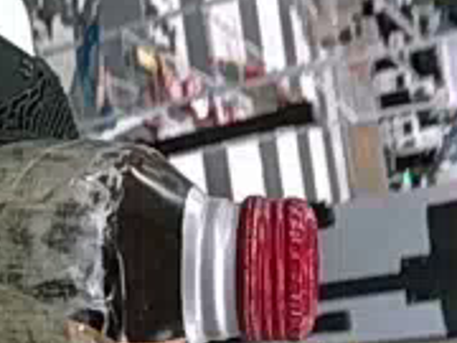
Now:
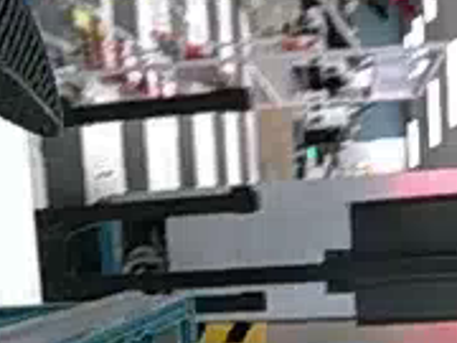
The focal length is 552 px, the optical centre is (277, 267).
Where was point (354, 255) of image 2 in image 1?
[435, 260]
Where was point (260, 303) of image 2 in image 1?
[343, 324]
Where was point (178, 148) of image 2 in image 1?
[264, 181]
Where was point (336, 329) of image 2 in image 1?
out of view
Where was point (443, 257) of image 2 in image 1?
out of view
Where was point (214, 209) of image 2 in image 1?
hidden
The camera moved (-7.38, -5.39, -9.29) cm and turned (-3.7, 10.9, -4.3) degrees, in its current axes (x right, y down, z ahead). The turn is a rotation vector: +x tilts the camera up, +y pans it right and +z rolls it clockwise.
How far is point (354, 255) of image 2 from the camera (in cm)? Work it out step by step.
Match in image 1: (435, 260)
Lens distortion: small
Corrected for the turn = (435, 260) rotated by (3.7, -10.9, 4.3) degrees = (328, 233)
Parallax in x = 328 − 354 = -26 px
Pixels from centre = 328 − 277 = 51 px
Depth = (focal length × move right − pixels from centre × move ahead) / parallax = (552 × (-7.38) − 51 × (-9.29)) / (-26) = (-4073.76 − (-473.79)) / (-26) = -3599.97 / (-26) = 138.5 cm
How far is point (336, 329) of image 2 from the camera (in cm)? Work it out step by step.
Match in image 1: out of view, so can't triangulate
Depth ≈ 221.2 cm
